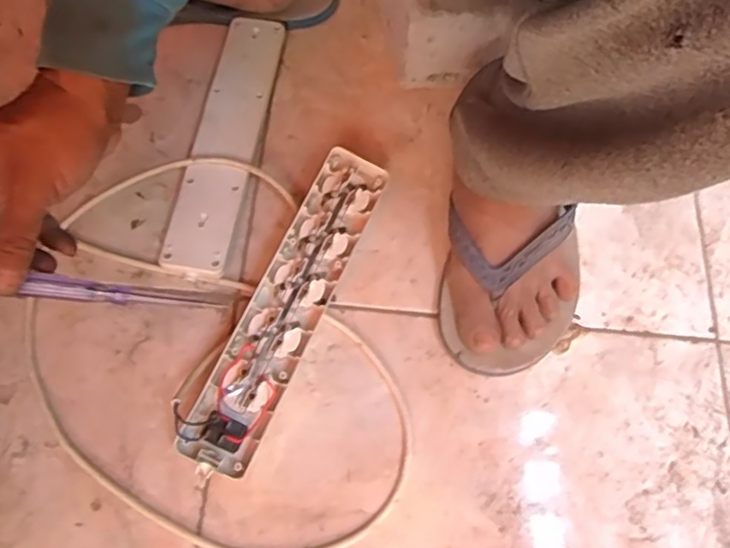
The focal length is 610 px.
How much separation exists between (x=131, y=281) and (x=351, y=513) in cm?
26.0

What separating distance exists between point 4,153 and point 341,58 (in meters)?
0.365

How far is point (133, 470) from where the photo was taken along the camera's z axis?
1.485ft

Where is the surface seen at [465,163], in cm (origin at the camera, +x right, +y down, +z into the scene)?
(7.4, -8.1, 45.2)

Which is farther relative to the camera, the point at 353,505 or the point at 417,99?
the point at 417,99

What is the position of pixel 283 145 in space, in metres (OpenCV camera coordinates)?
(-0.075, -0.119, 0.566)

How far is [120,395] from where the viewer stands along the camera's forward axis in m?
0.468

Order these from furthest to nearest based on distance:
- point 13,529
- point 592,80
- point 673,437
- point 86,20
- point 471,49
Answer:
1. point 471,49
2. point 673,437
3. point 13,529
4. point 86,20
5. point 592,80

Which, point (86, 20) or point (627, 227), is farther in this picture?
point (627, 227)

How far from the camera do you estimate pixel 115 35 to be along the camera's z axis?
33.5 centimetres

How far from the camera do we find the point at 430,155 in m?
0.573

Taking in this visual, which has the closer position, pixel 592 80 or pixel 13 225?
pixel 592 80

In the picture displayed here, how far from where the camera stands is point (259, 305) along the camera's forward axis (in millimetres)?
474

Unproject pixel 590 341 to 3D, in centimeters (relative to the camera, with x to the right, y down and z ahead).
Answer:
(18.8, 5.6, 51.2)

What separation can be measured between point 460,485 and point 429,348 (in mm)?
107

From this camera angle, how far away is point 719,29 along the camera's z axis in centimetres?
17.1

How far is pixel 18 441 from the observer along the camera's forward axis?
17.92 inches

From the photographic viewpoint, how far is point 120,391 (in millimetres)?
470

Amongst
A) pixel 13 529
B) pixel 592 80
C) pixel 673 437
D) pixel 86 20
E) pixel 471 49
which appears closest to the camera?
pixel 592 80

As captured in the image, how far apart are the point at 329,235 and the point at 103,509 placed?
0.874 ft

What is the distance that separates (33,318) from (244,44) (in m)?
0.317

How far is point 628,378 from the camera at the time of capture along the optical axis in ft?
1.648

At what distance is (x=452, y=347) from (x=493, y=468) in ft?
0.319
